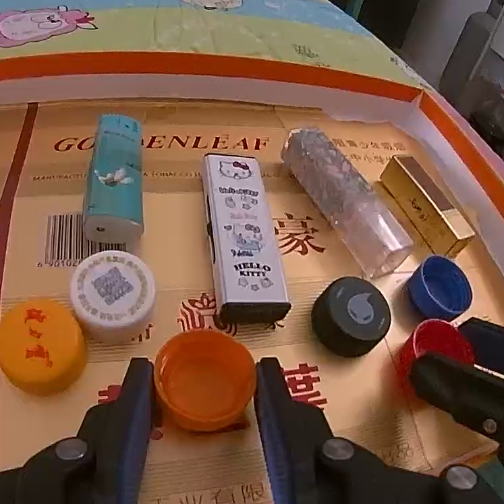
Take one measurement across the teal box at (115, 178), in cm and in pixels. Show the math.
Actual size: about 2.2 cm
Edges: (86, 179), (141, 178)
Size in the image = sqrt((141 - 86)^2 + (179 - 178)^2) = 55 px
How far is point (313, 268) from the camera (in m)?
0.168
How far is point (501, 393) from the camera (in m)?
0.099
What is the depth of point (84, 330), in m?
0.131
